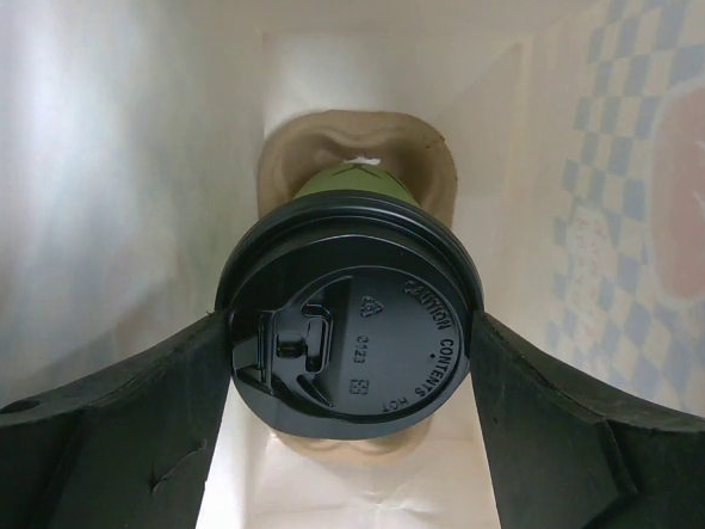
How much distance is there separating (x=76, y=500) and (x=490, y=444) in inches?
3.58

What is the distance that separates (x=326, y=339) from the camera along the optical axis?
0.138m

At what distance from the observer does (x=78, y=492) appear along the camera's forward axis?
70 millimetres

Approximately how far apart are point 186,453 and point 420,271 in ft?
0.245

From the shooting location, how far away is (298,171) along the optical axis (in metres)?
0.257

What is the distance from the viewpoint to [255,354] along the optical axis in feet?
0.451

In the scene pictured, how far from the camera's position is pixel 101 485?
0.076 meters

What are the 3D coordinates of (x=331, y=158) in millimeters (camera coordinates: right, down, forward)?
(-12, -58, 256)

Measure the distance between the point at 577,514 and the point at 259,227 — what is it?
10.6 cm

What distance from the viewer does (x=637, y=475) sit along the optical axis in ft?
0.177

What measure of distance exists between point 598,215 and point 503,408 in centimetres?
13.0

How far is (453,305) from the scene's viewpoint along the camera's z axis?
0.444 feet

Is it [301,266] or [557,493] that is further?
[301,266]

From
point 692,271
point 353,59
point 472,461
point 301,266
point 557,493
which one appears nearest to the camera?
point 557,493

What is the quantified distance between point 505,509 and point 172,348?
0.282ft

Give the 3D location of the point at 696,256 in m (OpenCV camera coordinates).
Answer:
(0.122, -0.003, 0.161)

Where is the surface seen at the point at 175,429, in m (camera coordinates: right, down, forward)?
(-0.039, 0.036, 0.104)

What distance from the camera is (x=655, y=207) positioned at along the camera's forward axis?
173mm

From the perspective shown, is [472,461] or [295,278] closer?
[295,278]

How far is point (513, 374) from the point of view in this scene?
3.92 inches

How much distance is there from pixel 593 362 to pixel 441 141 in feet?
0.444

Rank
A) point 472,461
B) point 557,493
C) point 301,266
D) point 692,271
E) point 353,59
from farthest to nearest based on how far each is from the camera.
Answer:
point 472,461
point 353,59
point 692,271
point 301,266
point 557,493
